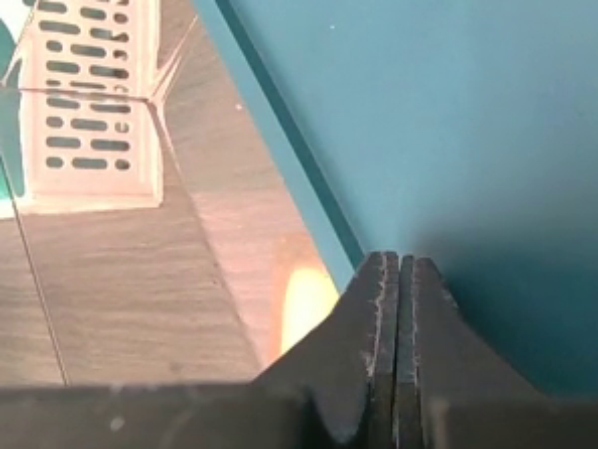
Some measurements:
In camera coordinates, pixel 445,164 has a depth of 0.14 meters.
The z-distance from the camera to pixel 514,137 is 0.13 meters.
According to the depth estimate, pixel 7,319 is 0.69 meters from the camera.
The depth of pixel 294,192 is 0.16 meters.
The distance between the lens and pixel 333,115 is 0.16 meters.
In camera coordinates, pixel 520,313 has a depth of 0.13 meters.
